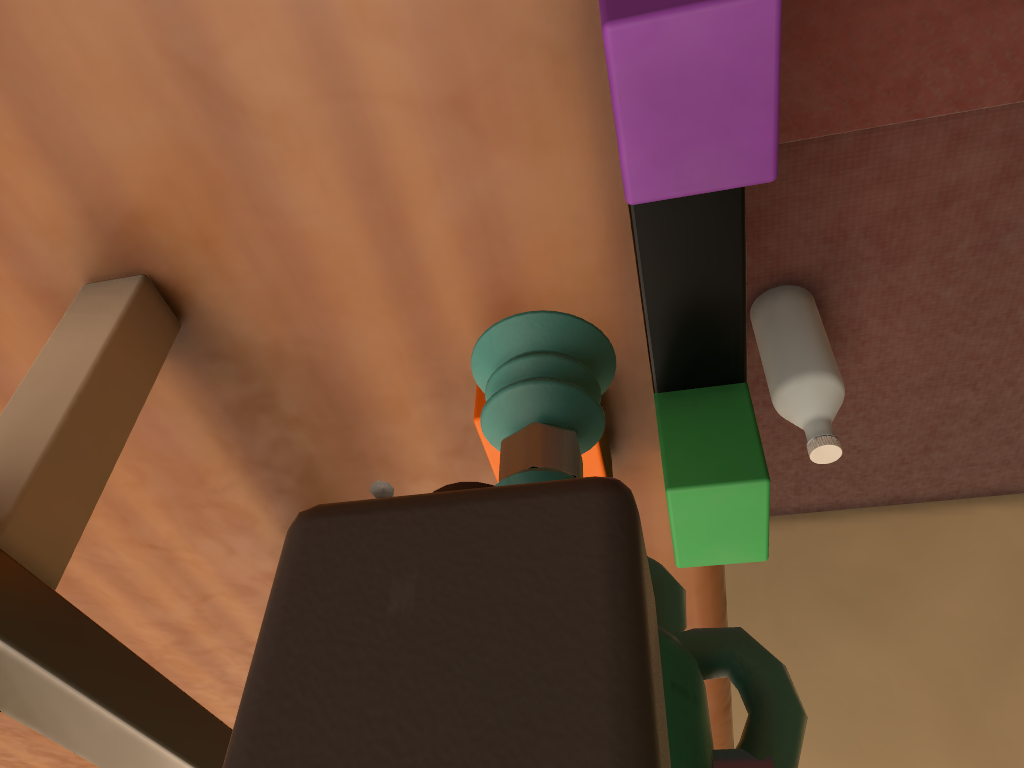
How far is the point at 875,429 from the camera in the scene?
146.7 centimetres

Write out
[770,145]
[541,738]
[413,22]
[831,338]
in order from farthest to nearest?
[831,338]
[413,22]
[770,145]
[541,738]

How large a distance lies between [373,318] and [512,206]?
3.25 inches

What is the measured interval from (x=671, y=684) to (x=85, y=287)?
12.41 inches

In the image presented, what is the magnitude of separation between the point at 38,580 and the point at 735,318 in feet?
0.845

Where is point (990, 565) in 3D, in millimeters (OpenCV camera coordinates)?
(918, 348, 1509)

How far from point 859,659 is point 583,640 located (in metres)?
1.601

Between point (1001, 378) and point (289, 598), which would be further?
point (1001, 378)

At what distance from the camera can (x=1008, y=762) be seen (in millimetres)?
1284

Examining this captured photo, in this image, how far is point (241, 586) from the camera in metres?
0.509

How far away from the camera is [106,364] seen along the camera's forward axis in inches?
11.42

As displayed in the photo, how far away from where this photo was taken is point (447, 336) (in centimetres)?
34.1

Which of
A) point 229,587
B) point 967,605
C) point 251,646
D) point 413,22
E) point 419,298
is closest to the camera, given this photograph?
point 413,22

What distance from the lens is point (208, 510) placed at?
446 millimetres

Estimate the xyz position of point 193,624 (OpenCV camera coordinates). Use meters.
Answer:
(-0.223, 0.169, 0.552)

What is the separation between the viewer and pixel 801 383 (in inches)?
42.92

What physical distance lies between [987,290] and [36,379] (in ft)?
4.306

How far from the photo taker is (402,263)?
0.313 metres

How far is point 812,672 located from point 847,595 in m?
0.176

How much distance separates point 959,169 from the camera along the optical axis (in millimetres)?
1071

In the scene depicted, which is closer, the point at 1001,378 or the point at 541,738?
the point at 541,738

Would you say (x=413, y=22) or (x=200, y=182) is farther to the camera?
(x=200, y=182)

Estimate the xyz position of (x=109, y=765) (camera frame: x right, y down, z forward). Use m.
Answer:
(-0.156, 0.147, 0.304)
